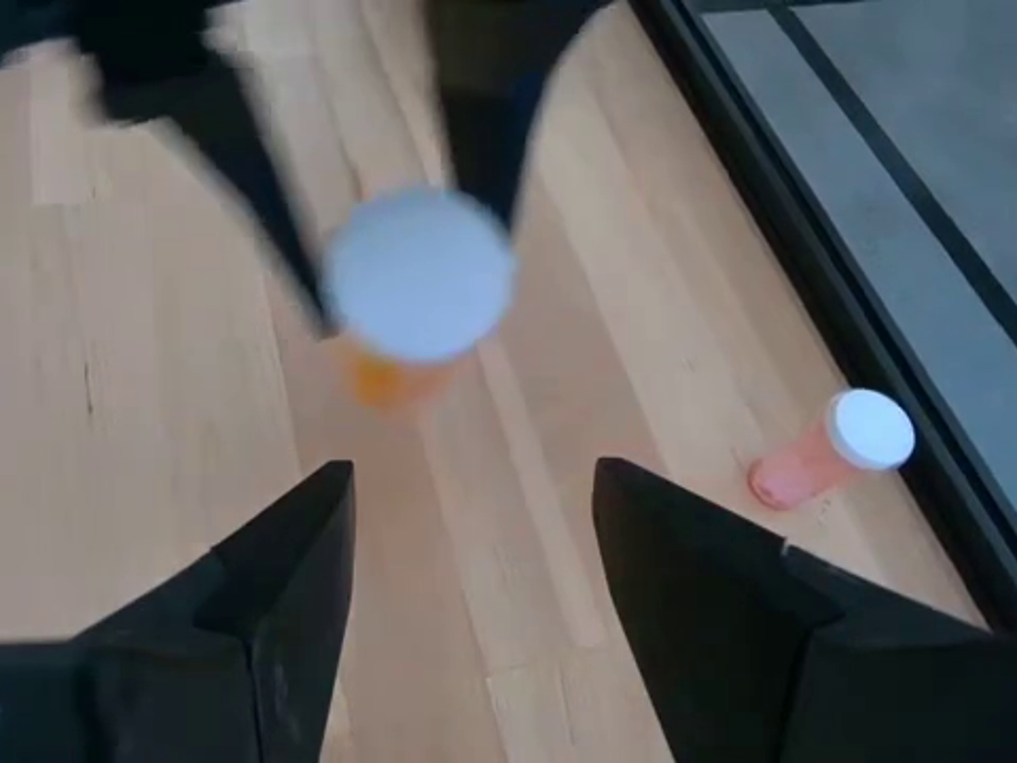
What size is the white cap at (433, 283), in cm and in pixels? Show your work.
Physical size: about 4.3 cm
Endpoints: (350, 220), (492, 327)
Size in the image = sqrt((492 - 350)^2 + (327 - 220)^2) = 178 px
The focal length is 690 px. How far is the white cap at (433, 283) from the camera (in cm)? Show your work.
Distance = focal length * physical size / size in the image = 690 * 4.3 / 178 = 16.7 cm
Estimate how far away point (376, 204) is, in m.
0.169
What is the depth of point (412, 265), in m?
0.166
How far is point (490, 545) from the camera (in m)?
0.255
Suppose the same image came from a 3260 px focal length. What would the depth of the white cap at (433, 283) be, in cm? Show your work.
Distance = focal length * physical size / size in the image = 3260 * 4.3 / 178 = 78.8 cm
